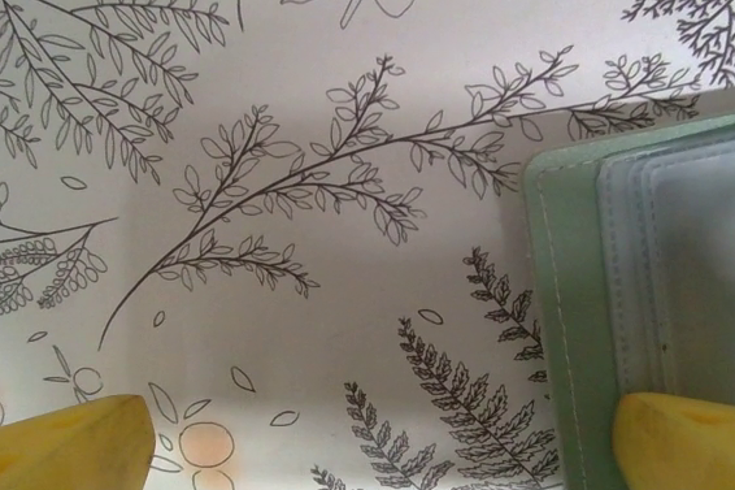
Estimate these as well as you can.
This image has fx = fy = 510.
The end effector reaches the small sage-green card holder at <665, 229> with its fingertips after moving 46mm right, 34mm up and 9mm forward.
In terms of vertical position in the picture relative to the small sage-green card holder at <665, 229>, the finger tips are further down.
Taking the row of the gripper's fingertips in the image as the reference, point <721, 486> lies below it.
